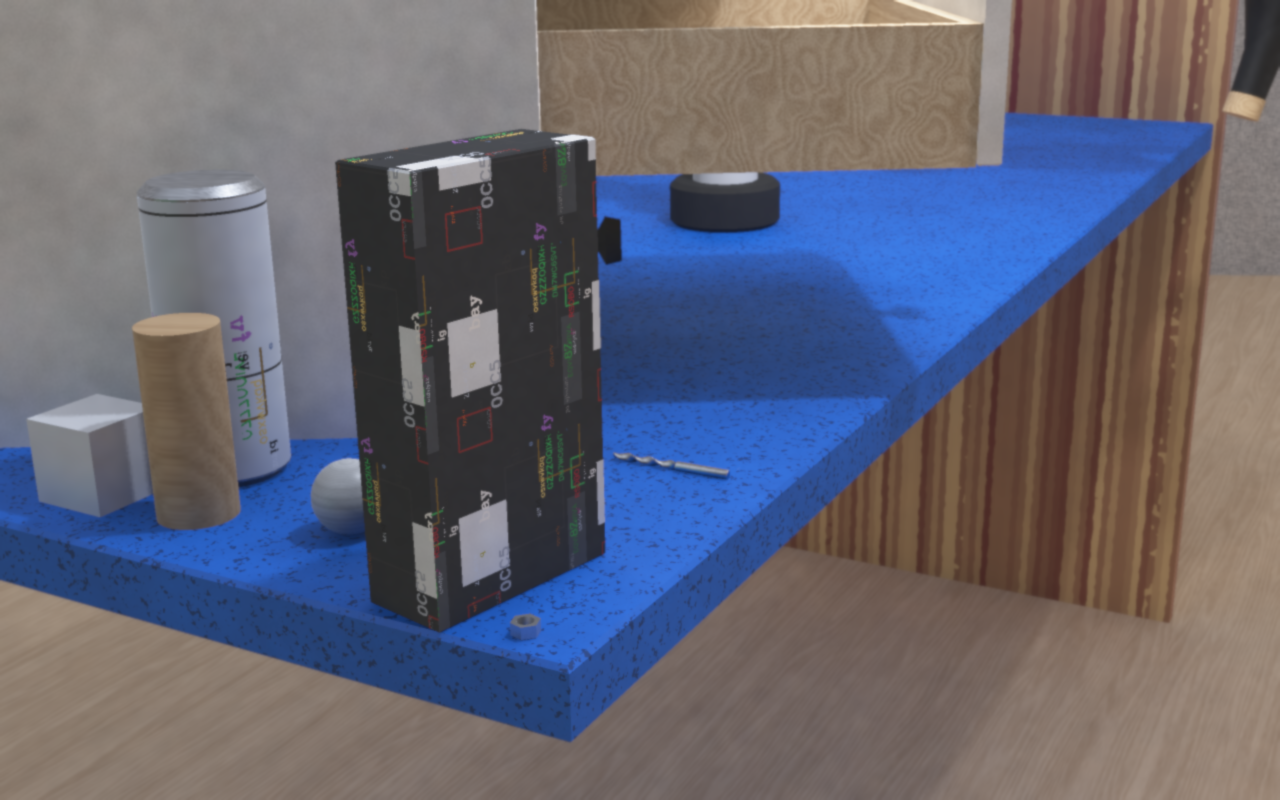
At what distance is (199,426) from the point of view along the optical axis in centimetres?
60.8

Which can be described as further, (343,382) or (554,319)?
(343,382)

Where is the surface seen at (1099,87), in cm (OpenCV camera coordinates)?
(51.7, -35.2, 168.4)

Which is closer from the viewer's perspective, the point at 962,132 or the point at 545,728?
the point at 545,728

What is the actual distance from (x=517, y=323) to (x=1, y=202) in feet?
0.98

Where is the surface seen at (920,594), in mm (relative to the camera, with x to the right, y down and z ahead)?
(359, 249, 1912)

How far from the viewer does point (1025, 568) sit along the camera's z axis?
6.222 ft

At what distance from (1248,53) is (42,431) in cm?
100.9

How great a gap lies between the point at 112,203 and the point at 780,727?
3.617 ft

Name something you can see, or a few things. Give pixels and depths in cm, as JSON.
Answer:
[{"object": "nut", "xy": [525, 626], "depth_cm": 52.1}, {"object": "cube", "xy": [91, 455], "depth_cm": 62.5}]

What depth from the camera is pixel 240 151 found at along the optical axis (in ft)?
2.22

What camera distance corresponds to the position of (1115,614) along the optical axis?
6.072 feet

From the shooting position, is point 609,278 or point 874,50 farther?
point 609,278

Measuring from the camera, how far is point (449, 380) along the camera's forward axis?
0.51 m

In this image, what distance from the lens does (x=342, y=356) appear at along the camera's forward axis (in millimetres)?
709

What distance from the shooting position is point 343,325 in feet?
2.31

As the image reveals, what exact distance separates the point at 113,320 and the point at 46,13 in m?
0.14

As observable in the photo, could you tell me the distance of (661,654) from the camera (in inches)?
22.29
